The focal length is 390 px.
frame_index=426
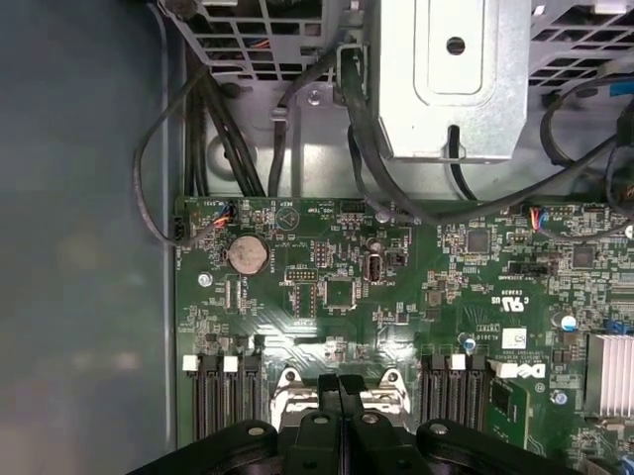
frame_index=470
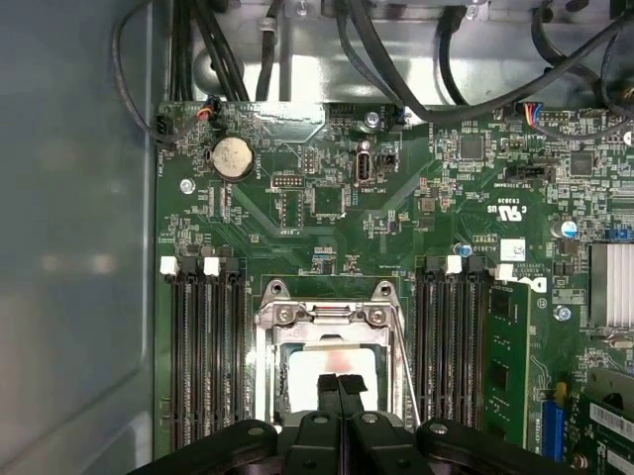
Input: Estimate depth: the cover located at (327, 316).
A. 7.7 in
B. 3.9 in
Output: A
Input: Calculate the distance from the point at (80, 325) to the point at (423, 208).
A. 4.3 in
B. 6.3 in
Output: B
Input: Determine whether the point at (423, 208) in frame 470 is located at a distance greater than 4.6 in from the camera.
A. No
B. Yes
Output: B
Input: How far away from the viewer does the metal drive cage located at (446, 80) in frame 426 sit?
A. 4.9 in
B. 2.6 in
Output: A
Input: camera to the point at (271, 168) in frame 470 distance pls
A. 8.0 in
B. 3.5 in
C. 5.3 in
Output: A
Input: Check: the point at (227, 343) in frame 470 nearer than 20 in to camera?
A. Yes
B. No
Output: A
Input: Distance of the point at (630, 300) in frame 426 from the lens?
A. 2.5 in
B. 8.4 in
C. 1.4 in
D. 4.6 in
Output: B
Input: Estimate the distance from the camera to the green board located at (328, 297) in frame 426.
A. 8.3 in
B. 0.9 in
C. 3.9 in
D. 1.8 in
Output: A
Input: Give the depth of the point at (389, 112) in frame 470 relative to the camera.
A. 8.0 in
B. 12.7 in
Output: A
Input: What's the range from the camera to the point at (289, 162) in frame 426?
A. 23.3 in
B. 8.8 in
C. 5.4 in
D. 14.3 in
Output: B
